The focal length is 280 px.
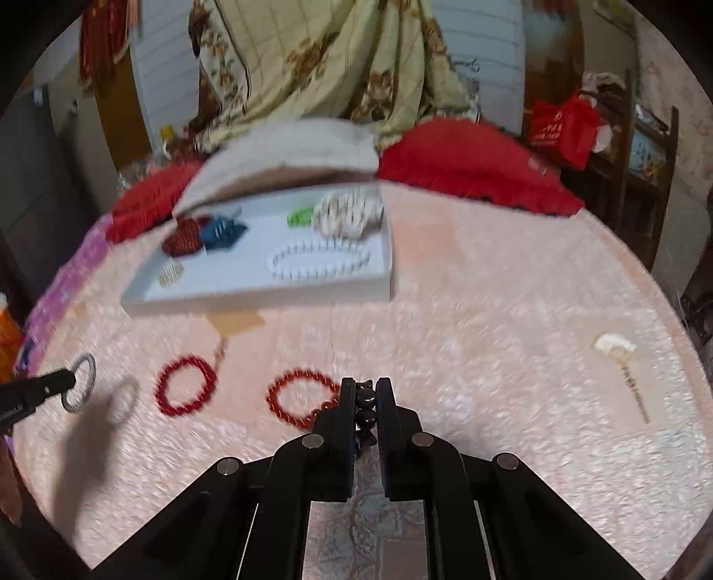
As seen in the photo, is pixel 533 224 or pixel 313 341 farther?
pixel 533 224

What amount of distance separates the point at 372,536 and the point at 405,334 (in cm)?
15.3

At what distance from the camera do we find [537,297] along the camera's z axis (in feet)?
0.771

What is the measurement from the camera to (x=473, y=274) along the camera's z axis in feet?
0.868

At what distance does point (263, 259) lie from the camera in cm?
31.1

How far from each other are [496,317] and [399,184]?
1.026ft

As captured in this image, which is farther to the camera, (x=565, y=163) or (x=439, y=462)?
(x=565, y=163)

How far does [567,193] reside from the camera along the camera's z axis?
362mm

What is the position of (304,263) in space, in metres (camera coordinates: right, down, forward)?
(-0.060, -0.059, 0.297)

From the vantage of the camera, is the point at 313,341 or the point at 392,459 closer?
the point at 392,459

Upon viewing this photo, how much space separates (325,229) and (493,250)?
7.83 inches

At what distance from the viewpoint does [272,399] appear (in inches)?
7.54

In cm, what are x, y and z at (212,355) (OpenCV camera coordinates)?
(-13.3, 3.5, 22.4)

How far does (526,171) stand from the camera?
346 mm

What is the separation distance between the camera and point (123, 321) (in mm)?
268

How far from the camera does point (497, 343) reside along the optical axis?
0.675ft

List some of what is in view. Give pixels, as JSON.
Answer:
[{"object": "orange-red bead bracelet", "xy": [300, 404]}]

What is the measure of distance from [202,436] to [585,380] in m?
0.311
